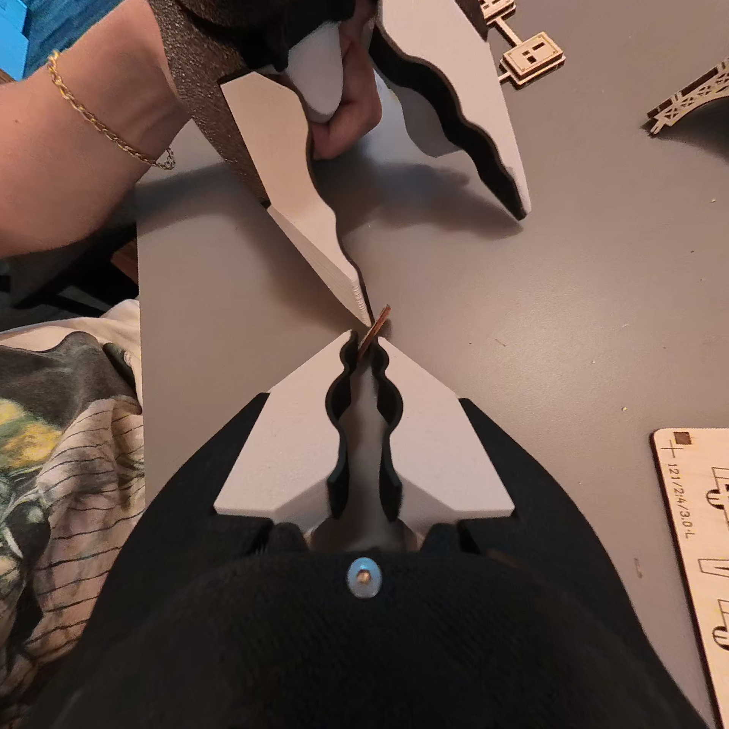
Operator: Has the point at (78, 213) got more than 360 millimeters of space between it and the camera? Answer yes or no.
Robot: No
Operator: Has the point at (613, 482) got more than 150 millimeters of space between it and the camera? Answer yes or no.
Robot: No
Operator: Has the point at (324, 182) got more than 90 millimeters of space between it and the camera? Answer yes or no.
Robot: Yes
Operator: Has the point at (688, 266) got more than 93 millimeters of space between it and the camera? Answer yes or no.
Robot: Yes
